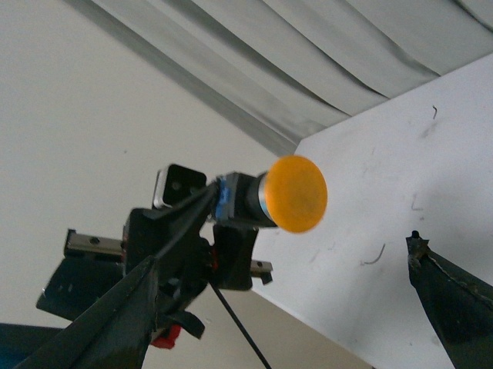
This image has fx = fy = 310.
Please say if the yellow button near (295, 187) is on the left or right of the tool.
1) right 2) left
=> 1
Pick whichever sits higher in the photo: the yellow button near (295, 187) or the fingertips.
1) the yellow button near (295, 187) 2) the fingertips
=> 1
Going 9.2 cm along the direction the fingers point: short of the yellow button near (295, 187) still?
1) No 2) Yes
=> 1
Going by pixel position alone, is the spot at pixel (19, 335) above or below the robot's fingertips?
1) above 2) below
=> 2
